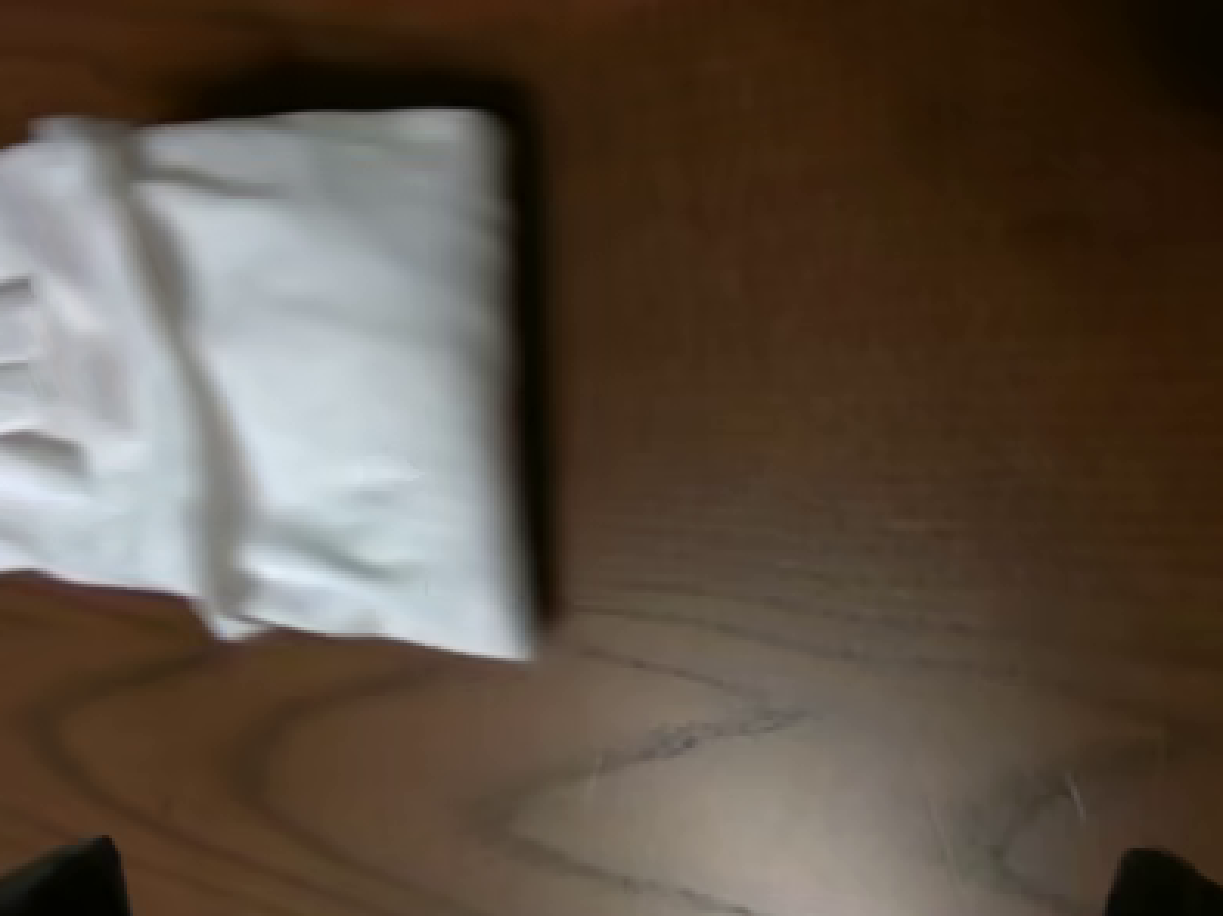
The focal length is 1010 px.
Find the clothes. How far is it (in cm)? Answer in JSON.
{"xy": [252, 371], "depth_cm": 27.7}
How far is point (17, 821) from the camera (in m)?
0.386
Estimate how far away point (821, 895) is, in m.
0.266
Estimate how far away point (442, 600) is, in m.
0.277
